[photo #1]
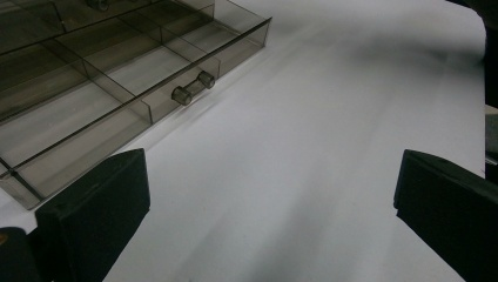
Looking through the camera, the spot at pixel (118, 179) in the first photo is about 6.6 cm away.
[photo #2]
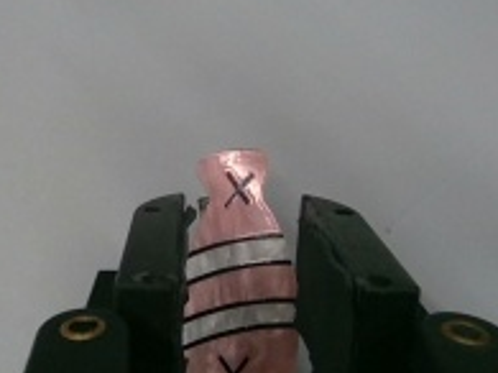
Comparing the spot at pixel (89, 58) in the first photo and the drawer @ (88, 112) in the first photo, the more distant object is the spot at pixel (89, 58) in the first photo.
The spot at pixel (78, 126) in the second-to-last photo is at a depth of 16.7 cm.
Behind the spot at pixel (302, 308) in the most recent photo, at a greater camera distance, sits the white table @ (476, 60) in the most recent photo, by 7.0 cm.
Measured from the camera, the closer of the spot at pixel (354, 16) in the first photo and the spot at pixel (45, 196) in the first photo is the spot at pixel (45, 196) in the first photo.
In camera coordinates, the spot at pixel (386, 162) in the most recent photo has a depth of 14.5 cm.
